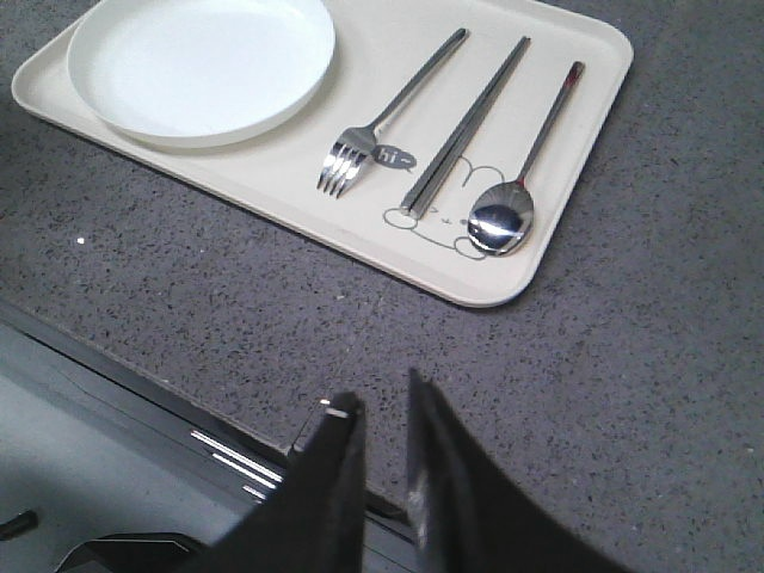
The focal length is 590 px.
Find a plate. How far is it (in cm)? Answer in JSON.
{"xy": [176, 72], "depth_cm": 42.1}
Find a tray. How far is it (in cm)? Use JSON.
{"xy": [266, 173], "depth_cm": 37.7}
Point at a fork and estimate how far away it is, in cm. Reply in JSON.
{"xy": [353, 146], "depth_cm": 37.1}
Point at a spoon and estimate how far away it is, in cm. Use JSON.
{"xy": [499, 221], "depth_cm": 34.7}
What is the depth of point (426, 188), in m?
0.368
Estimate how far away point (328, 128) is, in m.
0.399
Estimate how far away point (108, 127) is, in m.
0.394
